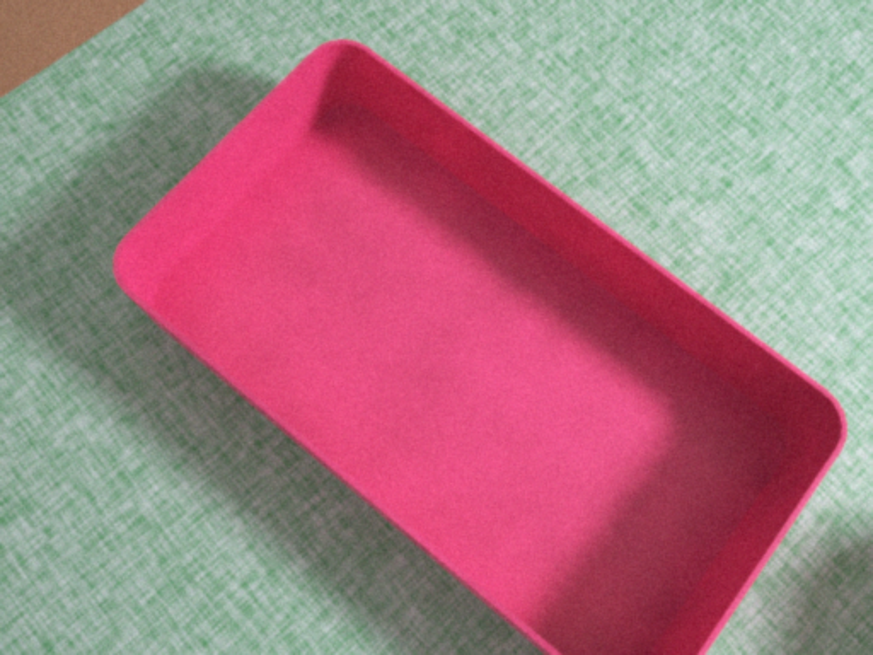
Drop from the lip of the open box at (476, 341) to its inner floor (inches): 2.1
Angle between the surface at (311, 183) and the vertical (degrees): 90
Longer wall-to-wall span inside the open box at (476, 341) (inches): 11.4
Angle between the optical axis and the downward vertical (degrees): 16
